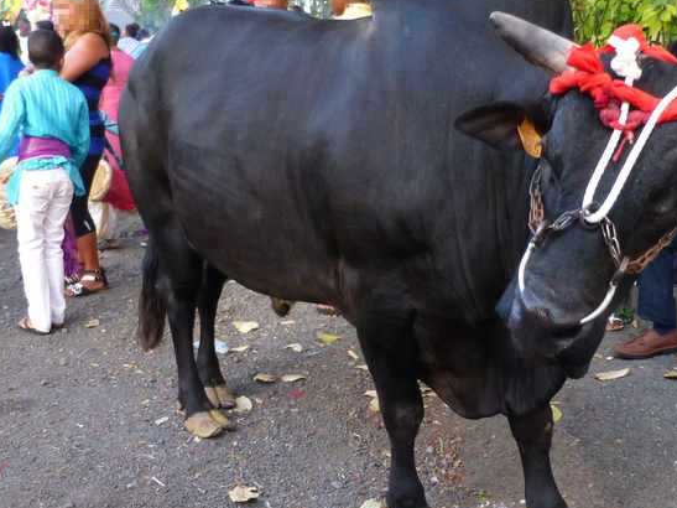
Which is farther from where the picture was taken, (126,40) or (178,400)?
(126,40)

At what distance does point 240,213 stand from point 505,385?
3.98 ft

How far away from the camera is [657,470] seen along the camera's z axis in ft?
10.7

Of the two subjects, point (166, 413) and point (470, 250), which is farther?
point (166, 413)

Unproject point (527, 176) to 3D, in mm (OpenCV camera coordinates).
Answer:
(534, -218, 2432)

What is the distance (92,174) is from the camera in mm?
6087

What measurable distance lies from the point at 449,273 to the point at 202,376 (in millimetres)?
2027

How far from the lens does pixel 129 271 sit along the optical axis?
6.70 m

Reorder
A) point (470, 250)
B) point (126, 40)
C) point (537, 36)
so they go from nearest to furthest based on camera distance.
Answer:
point (537, 36) → point (470, 250) → point (126, 40)

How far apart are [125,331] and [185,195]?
77.4 inches

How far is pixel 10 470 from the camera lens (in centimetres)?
356

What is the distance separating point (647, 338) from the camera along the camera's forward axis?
446cm

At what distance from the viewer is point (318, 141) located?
9.40ft

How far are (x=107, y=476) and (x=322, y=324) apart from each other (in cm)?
201

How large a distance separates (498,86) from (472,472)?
1.59 metres

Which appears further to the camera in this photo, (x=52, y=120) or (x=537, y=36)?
(x=52, y=120)

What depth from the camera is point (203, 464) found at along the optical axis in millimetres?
3616

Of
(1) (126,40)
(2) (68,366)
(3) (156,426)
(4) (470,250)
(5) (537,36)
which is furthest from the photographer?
(1) (126,40)

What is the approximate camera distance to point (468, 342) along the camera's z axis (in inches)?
110

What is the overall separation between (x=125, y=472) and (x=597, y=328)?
2224 mm

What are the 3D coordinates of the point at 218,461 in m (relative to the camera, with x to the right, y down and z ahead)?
(-0.50, 0.87, 3.64)

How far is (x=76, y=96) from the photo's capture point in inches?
208

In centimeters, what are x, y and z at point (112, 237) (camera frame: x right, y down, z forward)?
(-197, -15, 758)
